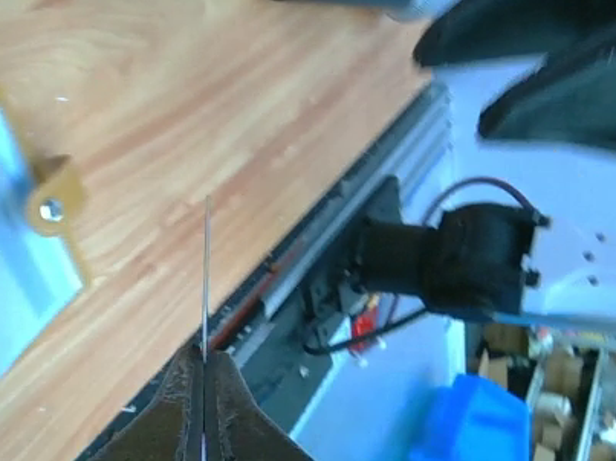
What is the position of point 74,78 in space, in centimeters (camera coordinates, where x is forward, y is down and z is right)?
(29.2, -6.9, -10.6)

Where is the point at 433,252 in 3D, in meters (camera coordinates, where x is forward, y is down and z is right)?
(0.547, 0.019, 0.098)

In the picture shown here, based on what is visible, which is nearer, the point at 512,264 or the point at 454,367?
the point at 512,264

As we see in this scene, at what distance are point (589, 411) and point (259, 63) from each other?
486.2 centimetres

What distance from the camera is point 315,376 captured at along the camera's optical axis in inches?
21.52

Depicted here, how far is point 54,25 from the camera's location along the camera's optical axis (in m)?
0.280

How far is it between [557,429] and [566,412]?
160 millimetres

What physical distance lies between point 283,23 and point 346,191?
0.542 ft

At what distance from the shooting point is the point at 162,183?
0.355 metres

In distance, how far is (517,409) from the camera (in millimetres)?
896

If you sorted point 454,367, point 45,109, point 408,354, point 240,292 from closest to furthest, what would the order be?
point 45,109, point 240,292, point 408,354, point 454,367

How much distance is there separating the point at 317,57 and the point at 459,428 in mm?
529

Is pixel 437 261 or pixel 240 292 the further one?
pixel 437 261

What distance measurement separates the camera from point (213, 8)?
0.384m

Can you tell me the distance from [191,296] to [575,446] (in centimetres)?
470.1

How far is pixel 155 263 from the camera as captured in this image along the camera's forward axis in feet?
1.162

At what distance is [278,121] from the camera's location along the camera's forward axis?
0.464m

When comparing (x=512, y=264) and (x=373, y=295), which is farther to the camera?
(x=373, y=295)

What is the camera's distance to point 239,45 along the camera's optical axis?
0.411 meters

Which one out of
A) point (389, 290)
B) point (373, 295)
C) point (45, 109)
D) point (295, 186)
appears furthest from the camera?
point (373, 295)

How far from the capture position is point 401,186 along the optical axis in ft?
2.277

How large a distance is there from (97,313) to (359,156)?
337 millimetres

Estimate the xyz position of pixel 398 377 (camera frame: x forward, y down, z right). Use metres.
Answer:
(0.754, 0.166, 0.099)
